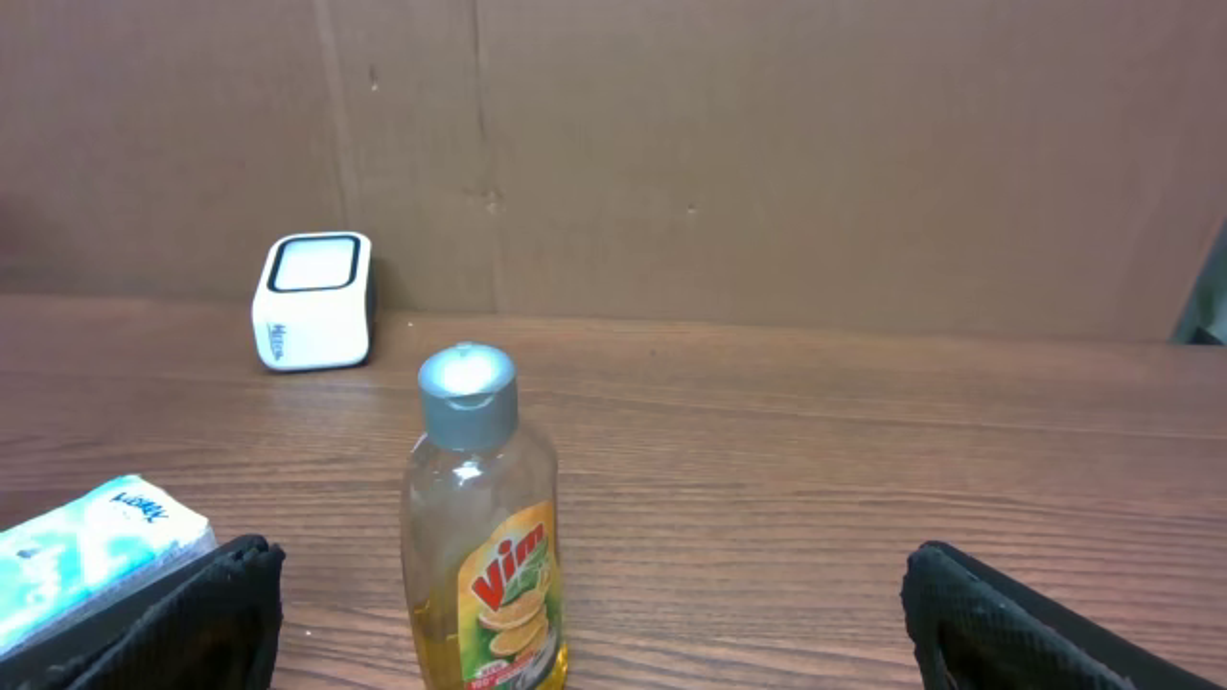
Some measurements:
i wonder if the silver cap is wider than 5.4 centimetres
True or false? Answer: False.
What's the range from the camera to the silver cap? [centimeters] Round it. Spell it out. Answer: Nineteen centimetres.
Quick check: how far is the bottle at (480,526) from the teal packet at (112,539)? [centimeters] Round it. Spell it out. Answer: Twelve centimetres.
